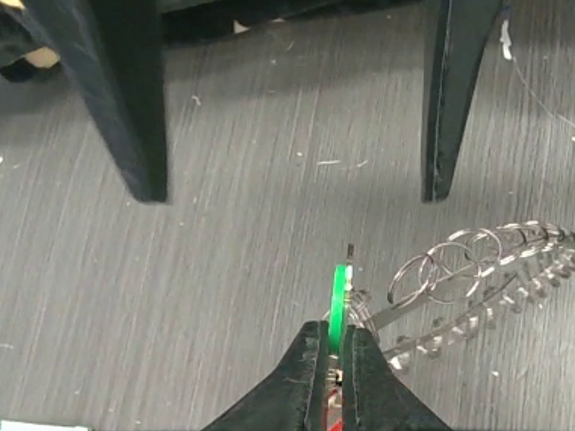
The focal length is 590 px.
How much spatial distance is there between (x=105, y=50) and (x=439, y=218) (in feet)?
0.992

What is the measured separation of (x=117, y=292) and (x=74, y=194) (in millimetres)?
105

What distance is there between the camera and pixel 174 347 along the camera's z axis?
443 millimetres

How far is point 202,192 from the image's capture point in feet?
1.566

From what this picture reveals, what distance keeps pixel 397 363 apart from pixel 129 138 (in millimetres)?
272

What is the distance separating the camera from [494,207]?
379mm

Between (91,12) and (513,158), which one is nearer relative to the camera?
(91,12)

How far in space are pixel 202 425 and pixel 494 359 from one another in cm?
20.7

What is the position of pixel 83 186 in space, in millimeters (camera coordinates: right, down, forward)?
(-174, -23, 529)

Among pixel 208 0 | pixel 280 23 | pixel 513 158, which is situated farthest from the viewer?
pixel 280 23

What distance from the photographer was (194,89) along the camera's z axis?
51.4cm

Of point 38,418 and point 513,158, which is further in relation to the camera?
point 38,418

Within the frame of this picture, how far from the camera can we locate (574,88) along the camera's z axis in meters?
0.384

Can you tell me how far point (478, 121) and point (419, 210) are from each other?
7.4 centimetres

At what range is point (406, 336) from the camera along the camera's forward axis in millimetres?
374

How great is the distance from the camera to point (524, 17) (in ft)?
1.360

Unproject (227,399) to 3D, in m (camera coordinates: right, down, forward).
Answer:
(-0.042, 0.130, 0.411)

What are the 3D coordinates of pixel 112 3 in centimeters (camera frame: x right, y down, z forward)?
(-3.6, -4.3, 12.9)

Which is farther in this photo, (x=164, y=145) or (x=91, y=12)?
(x=164, y=145)

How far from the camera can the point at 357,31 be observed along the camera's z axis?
1.533 feet

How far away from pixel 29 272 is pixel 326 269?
27.0 centimetres

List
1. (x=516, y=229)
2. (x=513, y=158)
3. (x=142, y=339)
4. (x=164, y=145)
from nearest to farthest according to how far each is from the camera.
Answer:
(x=164, y=145) → (x=516, y=229) → (x=513, y=158) → (x=142, y=339)

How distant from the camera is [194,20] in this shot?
46.5 centimetres
